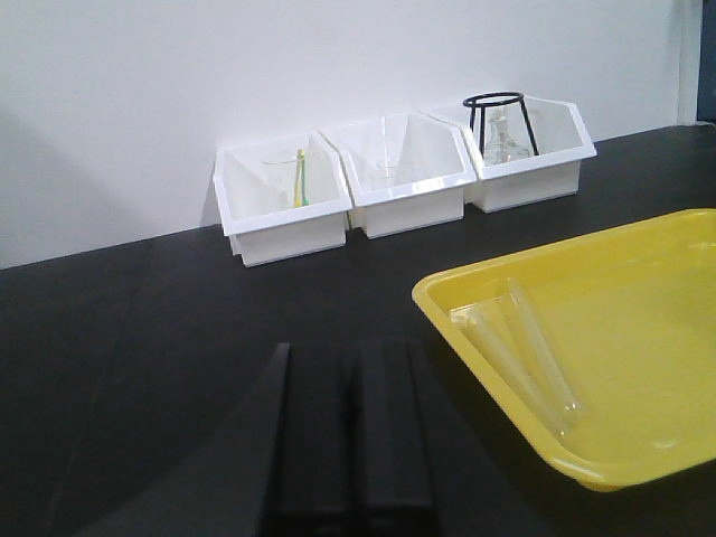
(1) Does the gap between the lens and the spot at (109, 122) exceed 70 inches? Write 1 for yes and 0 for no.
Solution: 0
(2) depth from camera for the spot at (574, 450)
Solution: 13.1 inches.
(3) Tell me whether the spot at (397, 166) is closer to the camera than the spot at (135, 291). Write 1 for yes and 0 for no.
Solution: 0
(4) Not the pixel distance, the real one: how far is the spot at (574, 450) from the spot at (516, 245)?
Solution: 12.4 inches.
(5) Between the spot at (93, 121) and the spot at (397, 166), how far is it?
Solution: 17.7 inches.
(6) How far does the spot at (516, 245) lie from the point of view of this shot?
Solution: 24.3 inches.
